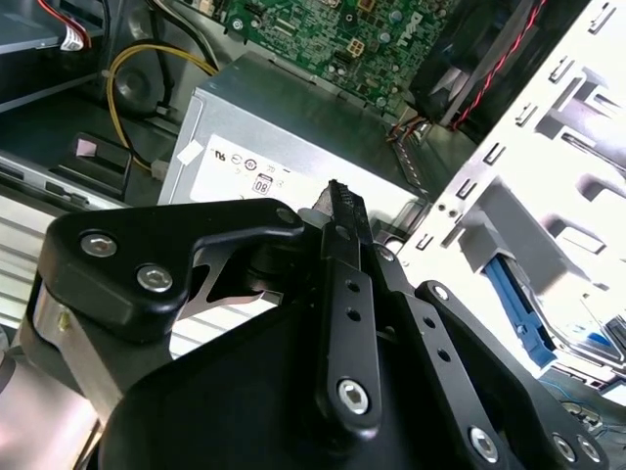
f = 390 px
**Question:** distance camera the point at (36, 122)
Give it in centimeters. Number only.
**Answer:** 25.9

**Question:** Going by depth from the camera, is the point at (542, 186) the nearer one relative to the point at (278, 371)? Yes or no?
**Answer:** No.

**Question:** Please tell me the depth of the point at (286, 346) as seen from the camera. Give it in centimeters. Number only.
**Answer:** 7.7

